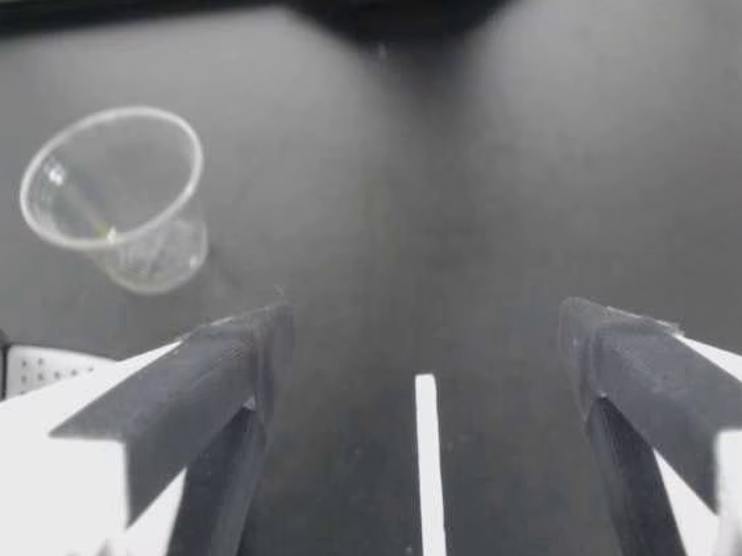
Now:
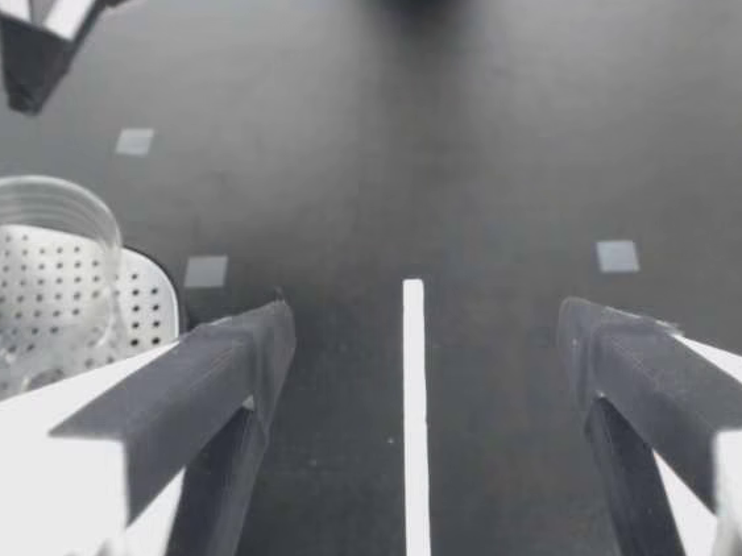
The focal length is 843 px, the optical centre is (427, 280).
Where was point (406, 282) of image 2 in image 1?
[418, 378]
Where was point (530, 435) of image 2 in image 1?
[547, 535]
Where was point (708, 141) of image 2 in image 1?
[718, 211]
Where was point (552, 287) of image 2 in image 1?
[565, 376]
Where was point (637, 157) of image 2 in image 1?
[646, 232]
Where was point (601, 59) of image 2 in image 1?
[606, 129]
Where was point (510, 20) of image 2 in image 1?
[513, 92]
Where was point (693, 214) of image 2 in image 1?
[705, 290]
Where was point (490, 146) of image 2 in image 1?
[498, 228]
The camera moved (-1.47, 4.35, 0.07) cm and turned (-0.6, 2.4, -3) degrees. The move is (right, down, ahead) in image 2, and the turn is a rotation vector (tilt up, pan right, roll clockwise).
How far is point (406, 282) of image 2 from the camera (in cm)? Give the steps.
Same point in image 1: (418, 378)
Lens distortion: small
With the camera's turn undone = (418, 378) rotated by (0.6, -2.4, 3) degrees = (378, 368)
Disparity in y = 368 − 282 = 86 px
Pixels from centre = 368 − 280 = 88 px
Depth = (focal length × move down − pixels from centre × move ahead) ÷ disparity = (843 × 4.35 − 88 × 0.07) ÷ 86 = (3667.05 − 6.16) ÷ 86 = 3660.89 ÷ 86 = 42.6 cm
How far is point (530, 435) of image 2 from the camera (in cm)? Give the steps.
Same point in image 1: (547, 535)
Lens distortion: small
With the camera's turn undone = (547, 535) rotated by (0.6, -2.4, 3) degrees = (498, 529)
Disparity in y = 529 − 435 = 94 px
Pixels from centre = 529 − 280 = 249 px
Depth = (focal length × move down − pixels from centre × move ahead) ÷ disparity = (843 × 4.35 − 249 × 0.07) ÷ 94 = (3667.05 − 17.43) ÷ 94 = 3649.62 ÷ 94 = 38.8 cm
